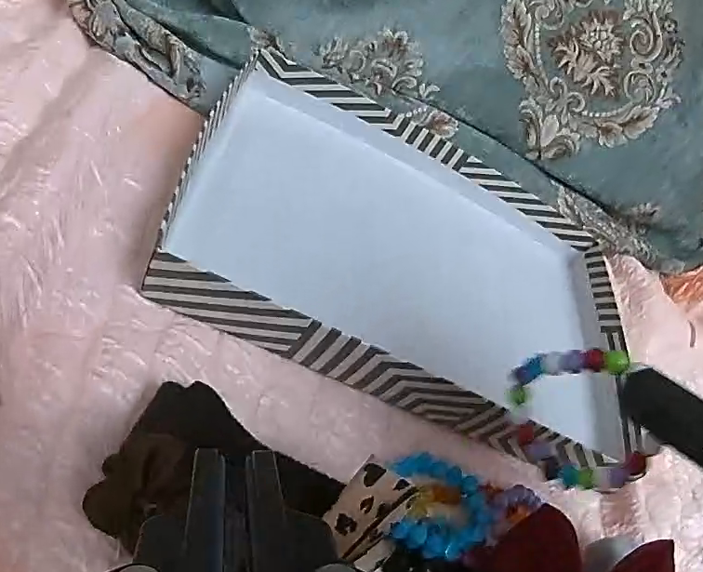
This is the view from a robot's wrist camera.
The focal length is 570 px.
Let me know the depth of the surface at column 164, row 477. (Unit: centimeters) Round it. 18
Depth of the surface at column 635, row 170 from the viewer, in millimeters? 552
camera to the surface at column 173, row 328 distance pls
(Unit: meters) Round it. 0.26
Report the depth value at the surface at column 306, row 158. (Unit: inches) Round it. 15
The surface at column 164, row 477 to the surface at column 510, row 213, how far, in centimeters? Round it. 37
